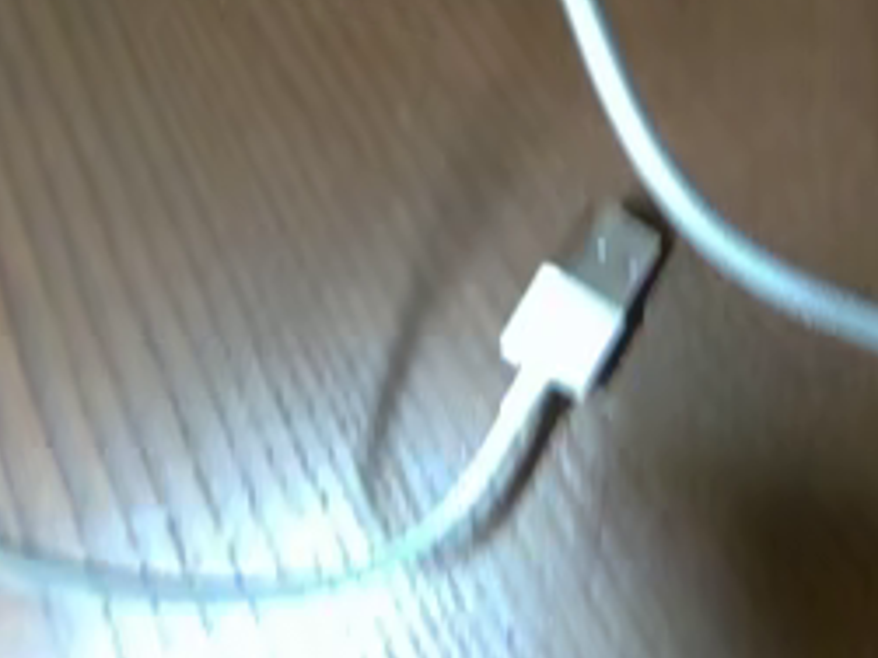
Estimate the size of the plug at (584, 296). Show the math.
Real size ≈ 2.7 cm
Opposite edges: (543, 375), (628, 215)
Size in the image = √((628 − 543)² + (375 − 215)²) = 181 px
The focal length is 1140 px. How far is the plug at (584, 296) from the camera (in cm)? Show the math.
Depth = focal length × real size / size in the image = 1140 × 2.7 / 181 = 17.0 cm
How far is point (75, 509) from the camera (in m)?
0.193
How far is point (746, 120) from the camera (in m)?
0.168
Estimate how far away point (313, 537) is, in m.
0.177
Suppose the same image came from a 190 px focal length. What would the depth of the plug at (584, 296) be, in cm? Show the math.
Depth = focal length × real size / size in the image = 190 × 2.7 / 181 = 2.8 cm
